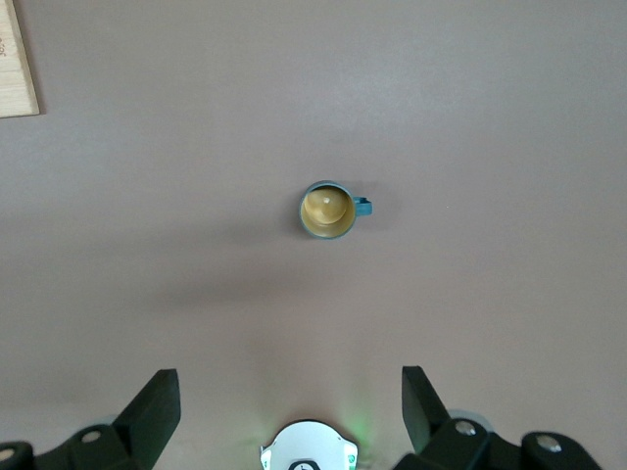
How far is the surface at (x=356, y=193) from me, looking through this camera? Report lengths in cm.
~63 cm
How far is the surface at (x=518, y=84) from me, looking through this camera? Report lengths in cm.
~59 cm
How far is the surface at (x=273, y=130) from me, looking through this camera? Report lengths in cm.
~61 cm
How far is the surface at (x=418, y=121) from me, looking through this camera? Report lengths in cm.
~60 cm
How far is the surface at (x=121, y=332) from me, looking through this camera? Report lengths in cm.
~69 cm
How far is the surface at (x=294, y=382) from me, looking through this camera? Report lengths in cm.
~71 cm
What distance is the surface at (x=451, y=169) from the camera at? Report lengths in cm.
~62 cm
